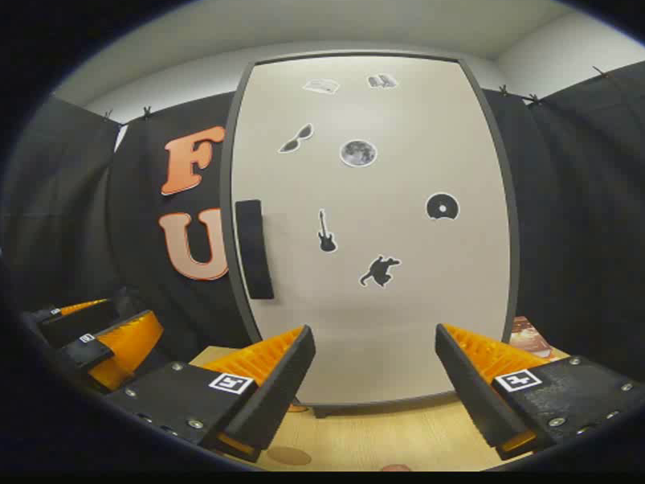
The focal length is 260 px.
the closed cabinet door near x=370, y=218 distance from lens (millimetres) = 294
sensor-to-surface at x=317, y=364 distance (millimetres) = 314
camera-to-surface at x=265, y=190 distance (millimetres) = 305
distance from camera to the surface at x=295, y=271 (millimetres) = 305
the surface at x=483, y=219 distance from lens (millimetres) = 274
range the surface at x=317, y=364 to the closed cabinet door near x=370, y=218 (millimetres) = 233
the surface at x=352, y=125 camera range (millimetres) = 294
